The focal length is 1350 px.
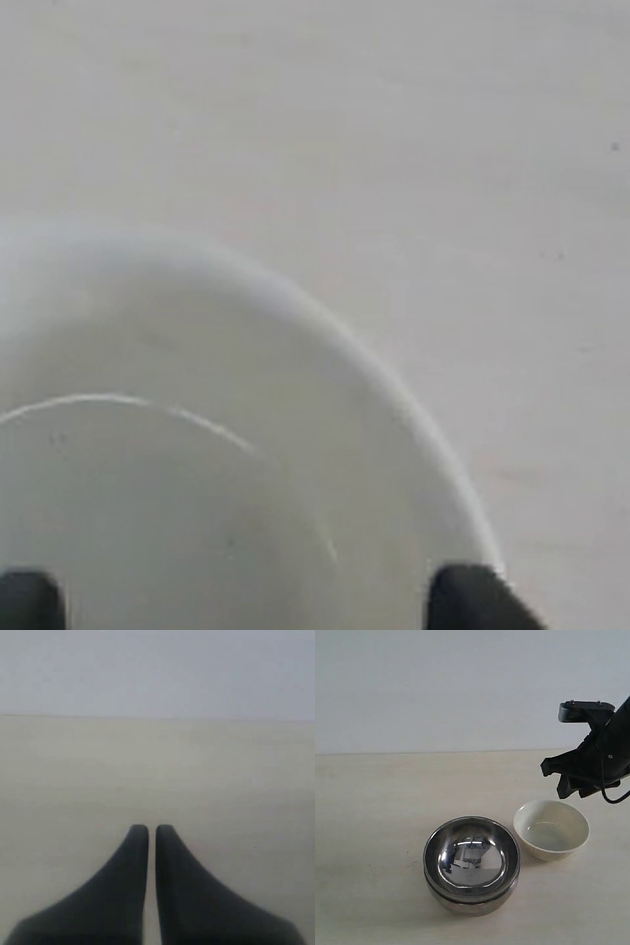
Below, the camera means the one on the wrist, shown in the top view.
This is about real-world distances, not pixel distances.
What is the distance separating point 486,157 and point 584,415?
1.75 inches

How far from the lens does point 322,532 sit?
22.1cm

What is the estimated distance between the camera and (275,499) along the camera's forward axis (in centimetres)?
22.2

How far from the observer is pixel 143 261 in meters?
0.18

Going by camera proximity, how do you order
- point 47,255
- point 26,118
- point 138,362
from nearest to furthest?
1. point 47,255
2. point 138,362
3. point 26,118

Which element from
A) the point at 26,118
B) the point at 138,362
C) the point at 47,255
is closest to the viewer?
the point at 47,255

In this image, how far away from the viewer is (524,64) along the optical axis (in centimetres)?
22.2

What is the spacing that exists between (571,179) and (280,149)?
0.156 ft

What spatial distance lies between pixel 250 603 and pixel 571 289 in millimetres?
73

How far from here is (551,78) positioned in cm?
22.2

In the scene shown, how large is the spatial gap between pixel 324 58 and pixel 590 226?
0.169ft

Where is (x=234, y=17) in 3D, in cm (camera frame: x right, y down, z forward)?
(-1.4, -5.0, 22.8)

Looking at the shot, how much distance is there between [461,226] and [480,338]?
0.061ft

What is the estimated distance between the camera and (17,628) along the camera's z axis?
10.1cm

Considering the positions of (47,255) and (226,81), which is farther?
(226,81)

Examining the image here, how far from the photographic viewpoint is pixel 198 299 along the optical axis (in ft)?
0.62

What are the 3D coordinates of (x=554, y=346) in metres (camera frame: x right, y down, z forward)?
(0.038, 0.005, 0.219)

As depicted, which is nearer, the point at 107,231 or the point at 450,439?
the point at 107,231

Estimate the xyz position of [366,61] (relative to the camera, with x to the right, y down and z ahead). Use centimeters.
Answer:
(0.8, -4.2, 22.5)

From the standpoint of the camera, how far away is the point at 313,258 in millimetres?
224

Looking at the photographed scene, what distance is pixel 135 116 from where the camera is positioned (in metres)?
0.23

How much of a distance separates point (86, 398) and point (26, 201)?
37mm

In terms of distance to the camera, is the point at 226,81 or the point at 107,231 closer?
the point at 107,231
